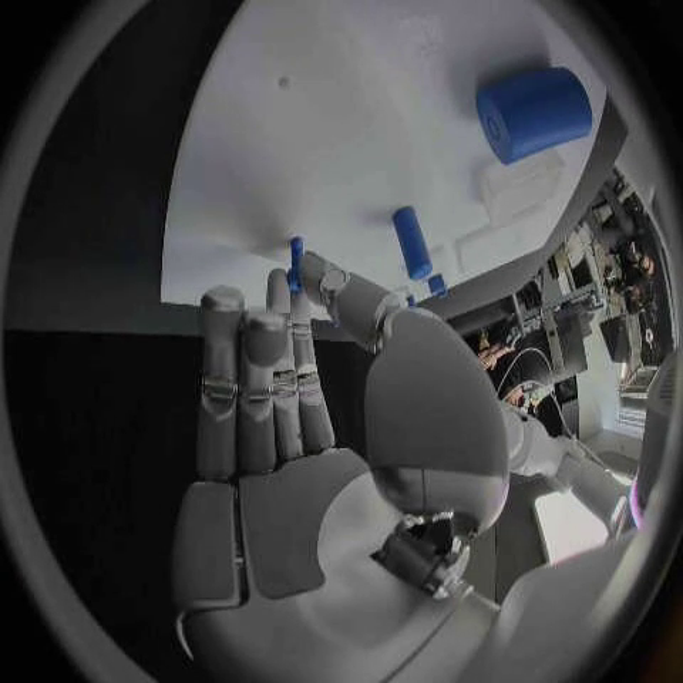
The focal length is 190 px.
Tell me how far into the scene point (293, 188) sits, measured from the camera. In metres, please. ~0.090m.
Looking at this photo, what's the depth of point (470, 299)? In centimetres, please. ~44.6cm.
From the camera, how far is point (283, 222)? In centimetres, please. ~11.1cm.
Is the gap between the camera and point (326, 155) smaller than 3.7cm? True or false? False.
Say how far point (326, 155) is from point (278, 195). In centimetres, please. ~3.2cm.
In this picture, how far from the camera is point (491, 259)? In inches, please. ~8.6in.
